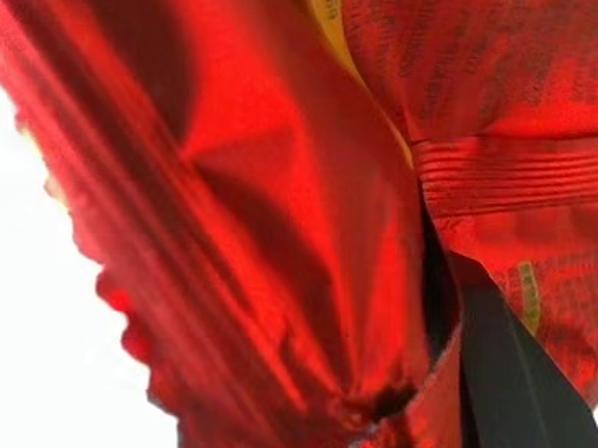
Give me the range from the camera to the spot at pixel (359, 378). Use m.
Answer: Somewhere near 0.064 metres.
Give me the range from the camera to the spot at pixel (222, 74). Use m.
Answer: Somewhere near 0.064 metres.
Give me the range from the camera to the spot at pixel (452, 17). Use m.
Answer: Somewhere near 0.091 metres.
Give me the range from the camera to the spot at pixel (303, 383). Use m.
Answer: Somewhere near 0.065 metres.
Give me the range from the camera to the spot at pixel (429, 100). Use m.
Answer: Somewhere near 0.099 metres.
